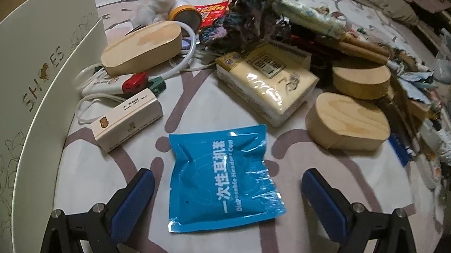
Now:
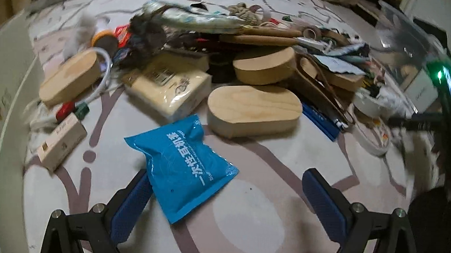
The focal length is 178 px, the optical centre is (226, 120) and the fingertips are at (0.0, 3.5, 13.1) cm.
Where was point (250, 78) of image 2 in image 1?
[352, 89]
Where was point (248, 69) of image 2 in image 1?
[352, 80]
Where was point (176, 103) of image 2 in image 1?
[287, 101]
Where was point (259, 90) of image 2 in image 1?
[357, 103]
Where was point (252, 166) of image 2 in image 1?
[345, 181]
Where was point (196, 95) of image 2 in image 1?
[304, 96]
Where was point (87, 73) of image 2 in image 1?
[167, 45]
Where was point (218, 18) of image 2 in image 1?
[331, 20]
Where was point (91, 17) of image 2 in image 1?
out of view
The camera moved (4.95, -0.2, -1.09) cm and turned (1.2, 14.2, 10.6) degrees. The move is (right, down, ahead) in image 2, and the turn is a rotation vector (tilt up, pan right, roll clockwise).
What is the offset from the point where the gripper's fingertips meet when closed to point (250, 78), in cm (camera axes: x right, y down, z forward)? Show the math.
Same point in image 1: (352, 89)
Lens distortion: too large to triangulate
Depth: about 16.3 cm
Right of the camera: about 2.3 cm
Down from the camera: about -4.0 cm
Offset = (right, down, depth) - fingertips = (2.3, -4.0, 16.3) - (0.0, 3.5, 13.1) = (2.3, -7.5, 3.2) cm
If I closed now, would that point be between the fingertips? no
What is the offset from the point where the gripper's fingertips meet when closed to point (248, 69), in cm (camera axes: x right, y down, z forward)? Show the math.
Same point in image 1: (352, 80)
Lens distortion: too large to triangulate
Depth: about 16.1 cm
Right of the camera: about 2.0 cm
Down from the camera: about -4.8 cm
Offset = (right, down, depth) - fingertips = (2.0, -4.8, 16.1) - (0.0, 3.5, 13.1) = (2.0, -8.3, 3.0) cm
If I closed now, would that point be between the fingertips? no
